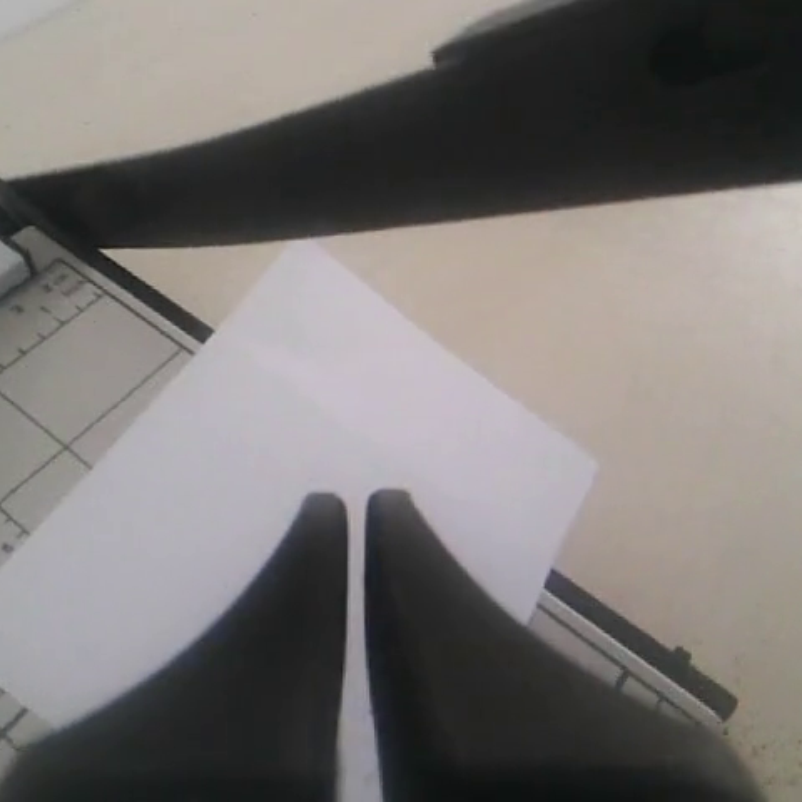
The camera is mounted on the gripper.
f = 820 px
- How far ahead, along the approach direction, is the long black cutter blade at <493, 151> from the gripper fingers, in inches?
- 1.0 inches
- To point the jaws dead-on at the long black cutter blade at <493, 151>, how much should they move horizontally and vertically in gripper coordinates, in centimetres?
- right: 1.9 centimetres, up: 5.8 centimetres
